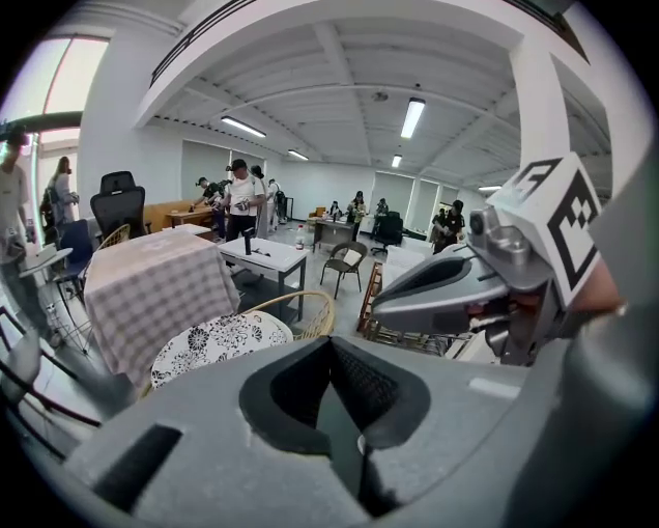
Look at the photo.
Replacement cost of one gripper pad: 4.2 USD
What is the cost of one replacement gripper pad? 4.2 USD
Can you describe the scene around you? I'm in a bright, white-walled room with ceiling lights, and several people are standing around tables and chairs. A table with a checked cloth and a chair with a black-and-white floral pattern are nearby. Grey gripper parts fill the foreground, and a white cube with black marker patterns is on the right.
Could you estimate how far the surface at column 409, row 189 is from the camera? 4.82 m.
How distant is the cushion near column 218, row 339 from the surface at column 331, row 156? 6.11 m.
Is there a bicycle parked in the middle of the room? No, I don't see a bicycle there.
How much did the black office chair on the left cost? I can't tell what the chair cost from this view.
